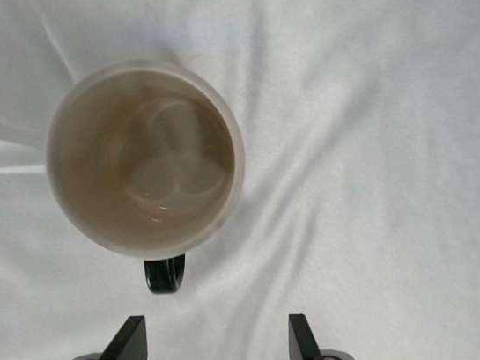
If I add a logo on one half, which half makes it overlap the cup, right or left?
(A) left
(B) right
(A) left
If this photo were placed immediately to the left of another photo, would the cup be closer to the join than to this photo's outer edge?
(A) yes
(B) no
(B) no
